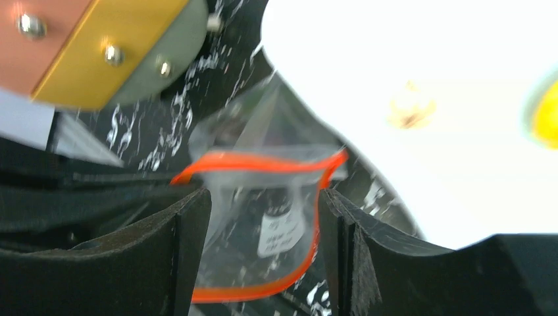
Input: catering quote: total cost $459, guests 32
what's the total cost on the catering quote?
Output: the total cost is $459.
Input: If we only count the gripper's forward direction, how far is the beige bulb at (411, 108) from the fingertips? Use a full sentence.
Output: In the gripper's forward direction, the gap from the tips to the beige bulb at (411, 108) measures 0.126 m.
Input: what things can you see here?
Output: clear bag with an orange rim, black gripper fingers, dark speckled counter, white surface, blurry beige object, yellow-orange object, orange and green thing with silver knobs
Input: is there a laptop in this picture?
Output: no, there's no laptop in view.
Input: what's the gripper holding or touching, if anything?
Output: it seems to be at the rim of a clear plastic bag with an orange edge, though it's hard to tell if it's gripping it.
